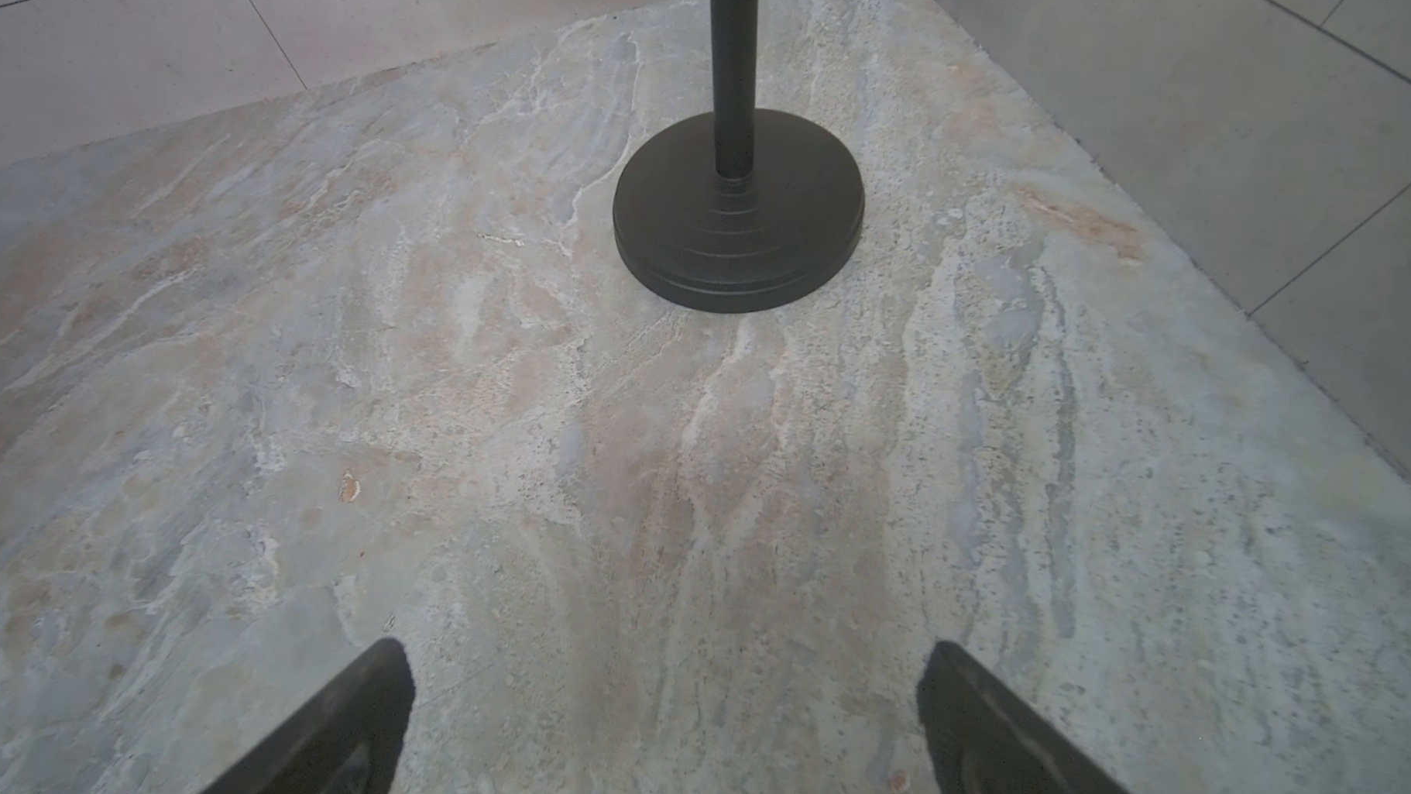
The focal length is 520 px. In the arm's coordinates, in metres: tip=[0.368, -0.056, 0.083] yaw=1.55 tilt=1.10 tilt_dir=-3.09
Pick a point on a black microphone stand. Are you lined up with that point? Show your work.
Black microphone stand: at (736, 218)
Going straight down, the gripper lands at: (694, 704)
Error right in the image: about 0.024 m
Error up in the image: about 0.164 m
Image right, in the arm's axes = (cos(yaw), sin(yaw)) = (cos(1.55), sin(1.55)) = (0.021, 1.000)
Image up, in the arm's axes = (-sin(yaw), cos(yaw)) = (-1.000, 0.021)
Move = error right * image right + error up * image up = 0.024 * (0.021, 1.000) + 0.164 * (-1.000, 0.021) = (-0.163, 0.027) m
New position = tip + move = (0.368, -0.056) + (-0.163, 0.027) = (0.205, -0.029) m
Length of the move = sqrt((-0.163)^2 + 0.027^2) = 0.165 m
Lined up (within 0.02 m)? 0.165 >= 0.02, so no
